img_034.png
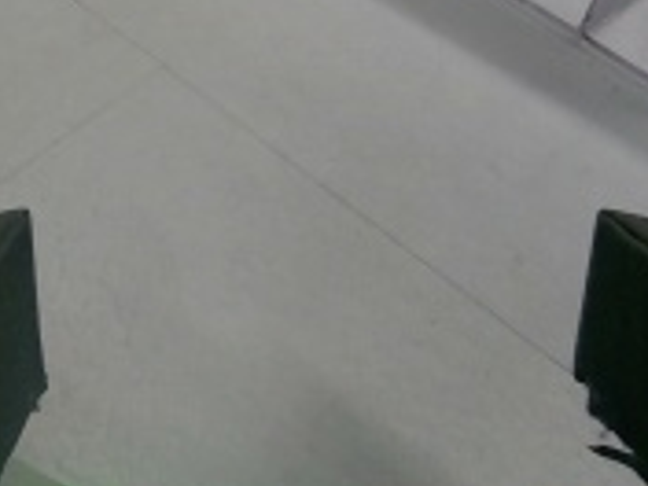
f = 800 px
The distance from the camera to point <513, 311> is 16.4 cm.
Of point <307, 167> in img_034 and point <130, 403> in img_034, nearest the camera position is point <130, 403> in img_034.
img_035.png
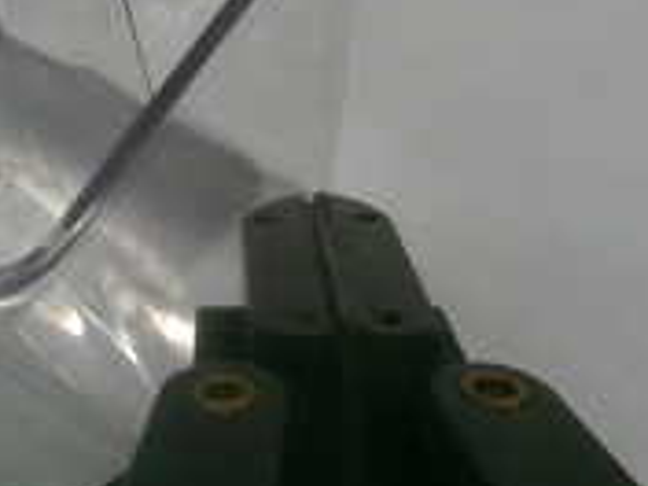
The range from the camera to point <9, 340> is 14.1 cm.
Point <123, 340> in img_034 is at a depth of 15.2 cm.
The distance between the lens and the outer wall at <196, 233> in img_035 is 15.1 cm.
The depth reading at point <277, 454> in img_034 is 14.3 cm.
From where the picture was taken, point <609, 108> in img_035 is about 16.7 cm away.
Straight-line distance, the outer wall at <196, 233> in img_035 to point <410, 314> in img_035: 7.6 cm.
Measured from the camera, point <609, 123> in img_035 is 16.6 cm away.
